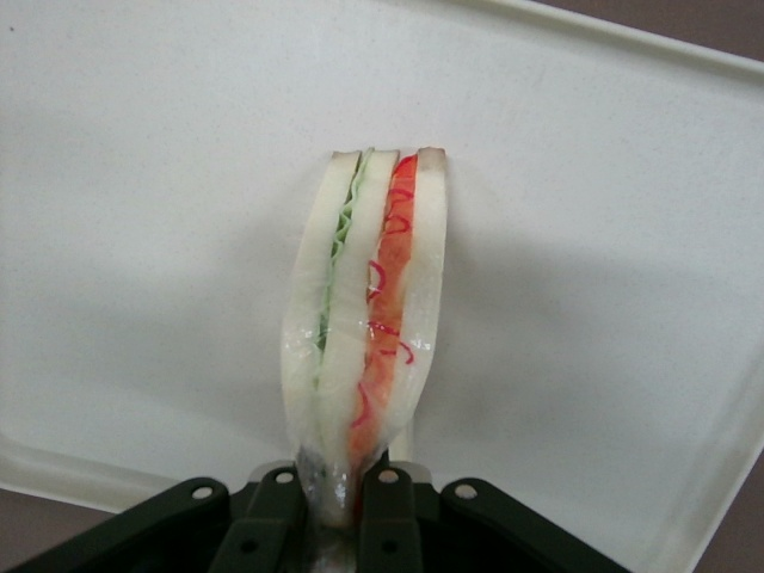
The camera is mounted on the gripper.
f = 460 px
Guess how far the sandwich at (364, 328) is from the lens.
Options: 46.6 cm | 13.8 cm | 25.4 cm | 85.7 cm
13.8 cm

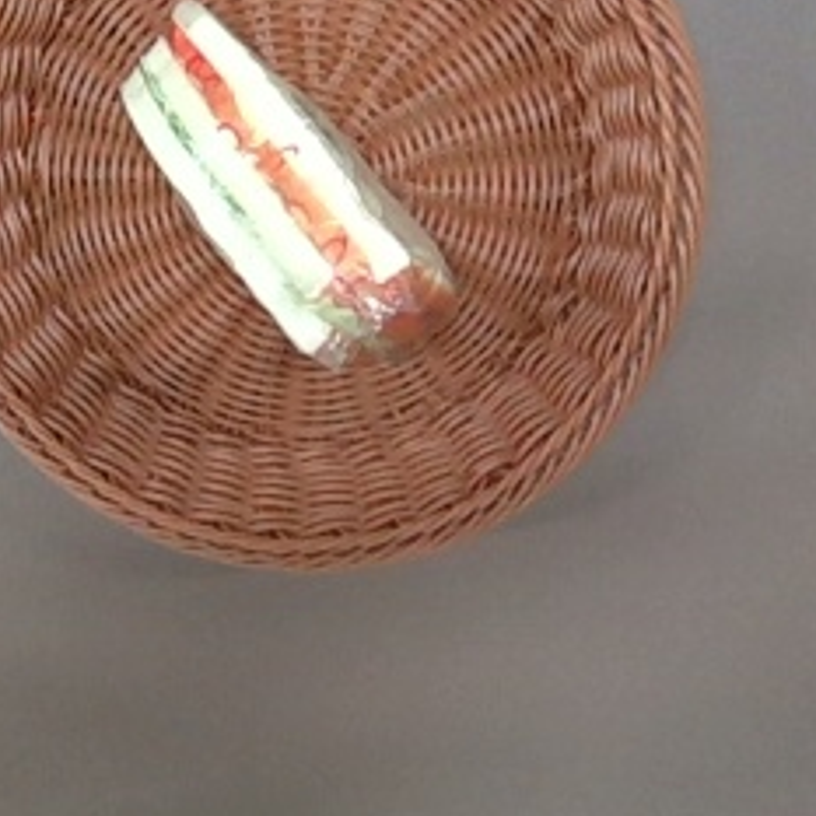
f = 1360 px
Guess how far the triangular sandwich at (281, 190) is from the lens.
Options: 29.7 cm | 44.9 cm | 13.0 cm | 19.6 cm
44.9 cm

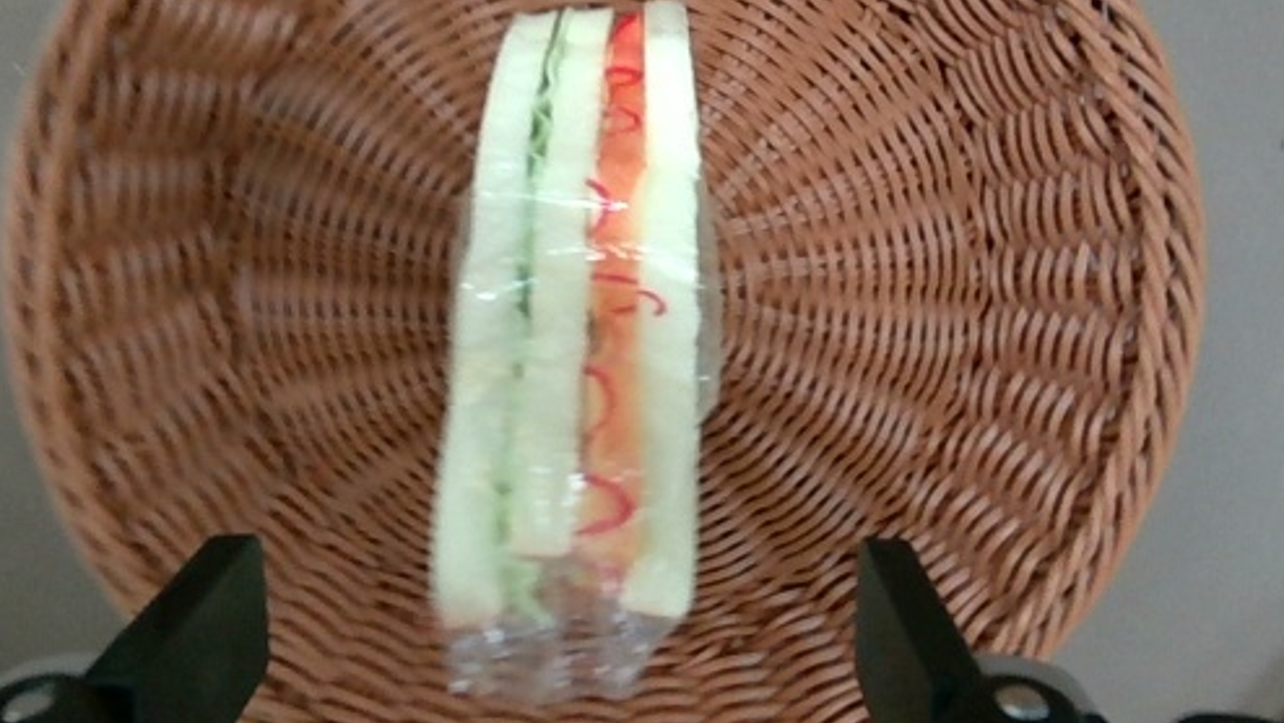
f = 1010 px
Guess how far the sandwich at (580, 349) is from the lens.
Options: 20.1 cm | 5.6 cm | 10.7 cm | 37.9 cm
20.1 cm

